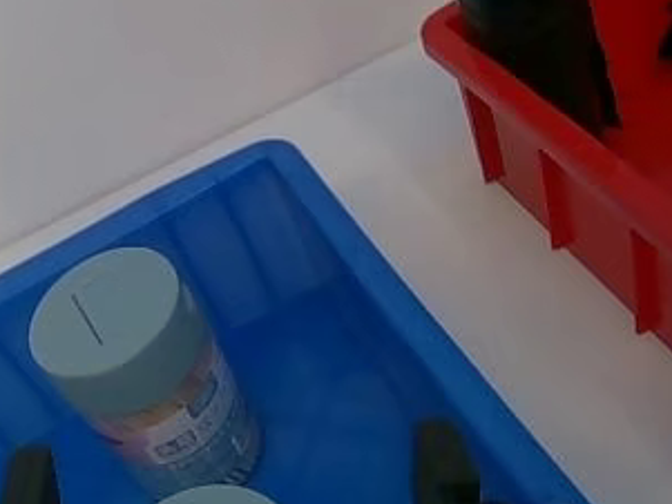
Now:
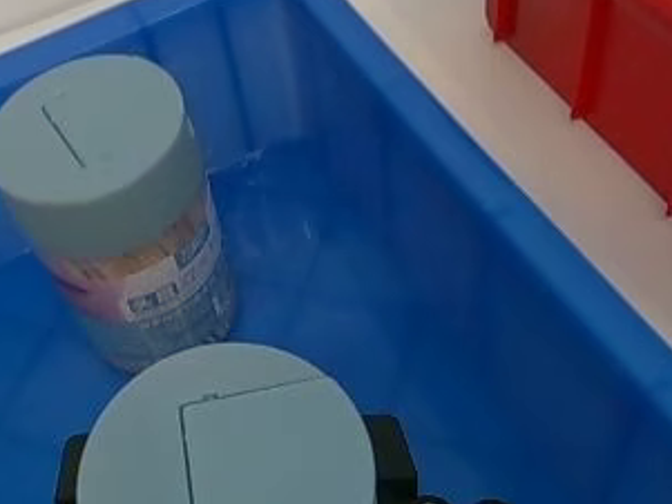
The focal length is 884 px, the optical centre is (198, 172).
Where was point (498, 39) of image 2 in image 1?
[490, 179]
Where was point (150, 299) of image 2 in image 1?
[173, 445]
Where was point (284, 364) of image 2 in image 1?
[248, 499]
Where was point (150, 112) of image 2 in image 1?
[150, 296]
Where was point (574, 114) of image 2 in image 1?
[555, 245]
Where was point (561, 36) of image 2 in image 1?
[531, 179]
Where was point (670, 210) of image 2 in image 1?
[639, 329]
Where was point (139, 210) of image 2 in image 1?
[148, 376]
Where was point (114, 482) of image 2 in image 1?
out of view
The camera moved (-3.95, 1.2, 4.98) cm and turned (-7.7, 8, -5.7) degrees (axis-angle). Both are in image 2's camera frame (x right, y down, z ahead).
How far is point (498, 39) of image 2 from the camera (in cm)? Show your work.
Same point in image 1: (490, 179)
Lens distortion: small
Corrected for the turn = (490, 179) rotated by (7.7, -8, 5.7) degrees = (363, 84)
Shift in x = 363 - 498 = -135 px
Pixels from centre = 363 - 198 = 165 px
Depth = (focal length * move right - pixels from centre * move ahead) / shift = (884 * (-3.95) - 165 * 4.98) / (-135) = (-3491.8 - 821.7) / (-135) = -4313.5 / (-135) = 32.0 cm
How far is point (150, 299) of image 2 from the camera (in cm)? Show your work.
Same point in image 1: (173, 445)
Lens distortion: small
Corrected for the turn = (173, 445) rotated by (7.7, -8, 5.7) degrees = (30, 313)
Shift in x = 30 - 150 = -120 px
Pixels from centre = 30 - 198 = -168 px
Depth = (focal length * move right - pixels from centre * move ahead) / shift = (884 * (-3.95) - (-168) * 4.98) / (-120) = (-3491.8 - (-836.64)) / (-120) = -2655.16 / (-120) = 22.1 cm
